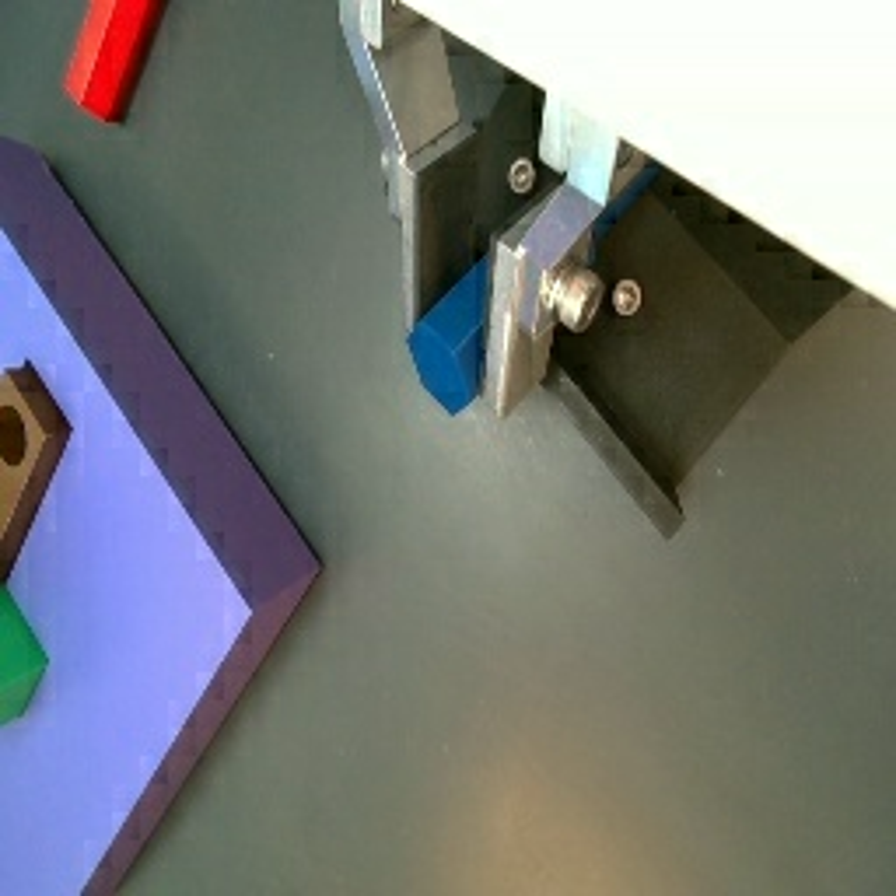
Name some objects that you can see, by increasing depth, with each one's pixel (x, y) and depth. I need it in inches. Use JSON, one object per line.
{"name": "purple square board", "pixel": [159, 568], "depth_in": 8.5}
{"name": "red block", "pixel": [113, 40], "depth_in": 9.8}

